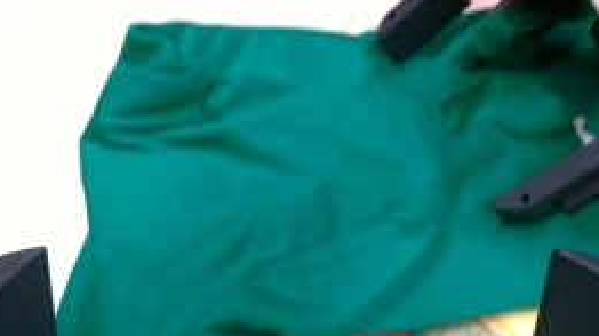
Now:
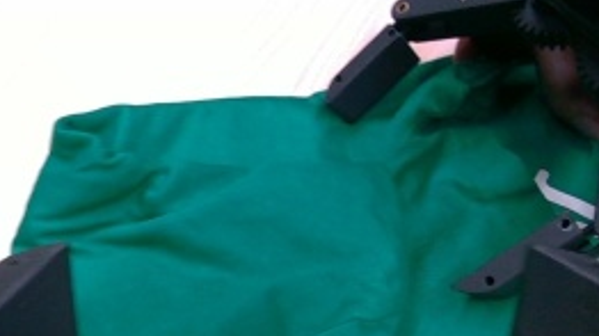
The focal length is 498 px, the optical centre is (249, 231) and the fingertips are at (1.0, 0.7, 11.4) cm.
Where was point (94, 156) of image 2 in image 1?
[166, 58]
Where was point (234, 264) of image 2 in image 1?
[287, 167]
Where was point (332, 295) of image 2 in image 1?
[378, 196]
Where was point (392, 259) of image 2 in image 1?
[434, 172]
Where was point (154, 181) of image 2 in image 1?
[216, 89]
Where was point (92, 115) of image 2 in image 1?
[161, 27]
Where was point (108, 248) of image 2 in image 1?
[171, 147]
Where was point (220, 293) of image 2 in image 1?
[273, 189]
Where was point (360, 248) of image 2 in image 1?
[405, 158]
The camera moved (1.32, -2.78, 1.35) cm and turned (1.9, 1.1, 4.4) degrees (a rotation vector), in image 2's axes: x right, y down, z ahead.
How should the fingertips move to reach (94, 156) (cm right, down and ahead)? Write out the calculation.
Match in image 1: (166, 58)
Lens distortion: small
Without the rotation = (166, 58) rotated by (-1.9, -1.1, -4.4) degrees = (145, 83)
Shift in y = 83 - 156 = -73 px
Pixels from centre = 83 - 231 = -148 px
Depth = (focal length * move down - pixels from centre * move ahead) / shift = (498 * (-2.78) - (-148) * 1.35) / (-73) = (-1384.44 - (-199.8)) / (-73) = -1184.64 / (-73) = 16.2 cm
Right of the camera = (x - centre x) * depth / focal length = (94 - 249) * 16.2 / 498 = -5.0 cm
Down from the camera = (y - centre y) * depth / focal length = (156 - 231) * 16.2 / 498 = -2.4 cm
From the fingertips = (right, down, depth) - fingertips = (-5.0, -2.4, 16.2) - (1.0, 0.7, 11.4) = (-6.0, -3.1, 4.8) cm
Is that point where the fingertips would close? no
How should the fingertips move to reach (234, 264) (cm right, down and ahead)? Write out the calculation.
Match in image 1: (287, 167)
Lens distortion: small
Without the rotation = (287, 167) rotated by (-1.9, -1.1, -4.4) degrees = (273, 181)
Shift in y = 181 - 264 = -83 px
Pixels from centre = 181 - 231 = -50 px
Depth = (focal length * move down - pixels from centre * move ahead) / shift = (498 * (-2.78) - (-50) * 1.35) / (-83) = (-1384.44 - (-67.5)) / (-83) = -1316.94 / (-83) = 15.9 cm
Right of the camera = (x - centre x) * depth / focal length = (234 - 249) * 15.9 / 498 = -0.5 cm
Down from the camera = (y - centre y) * depth / focal length = (264 - 231) * 15.9 / 498 = 1.1 cm
From the fingertips = (right, down, depth) - fingertips = (-0.5, 1.1, 15.9) - (1.0, 0.7, 11.4) = (-1.5, 0.4, 4.5) cm
Is that point where the fingertips would close? no
